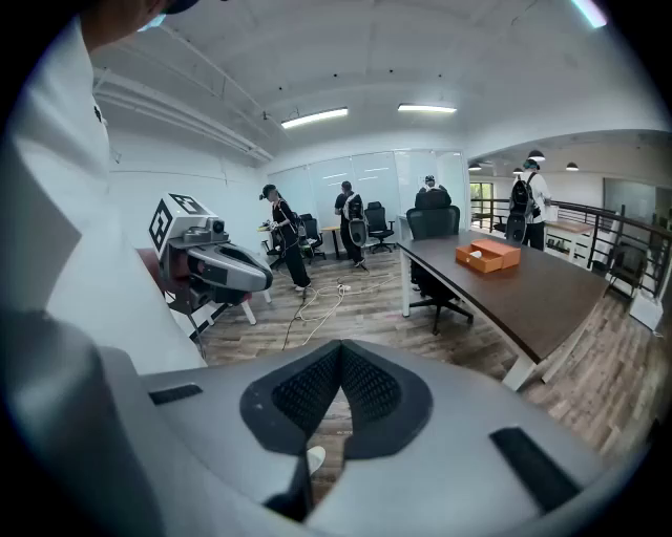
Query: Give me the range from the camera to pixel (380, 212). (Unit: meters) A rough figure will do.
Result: 3.71 m
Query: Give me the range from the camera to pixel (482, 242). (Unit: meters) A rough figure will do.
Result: 0.73 m
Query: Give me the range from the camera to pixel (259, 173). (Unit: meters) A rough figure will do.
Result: 3.62 m
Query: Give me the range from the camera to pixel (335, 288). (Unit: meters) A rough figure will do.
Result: 2.33 m
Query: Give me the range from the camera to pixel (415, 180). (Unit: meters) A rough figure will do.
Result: 3.56 m
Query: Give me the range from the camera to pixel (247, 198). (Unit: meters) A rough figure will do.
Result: 3.16 m
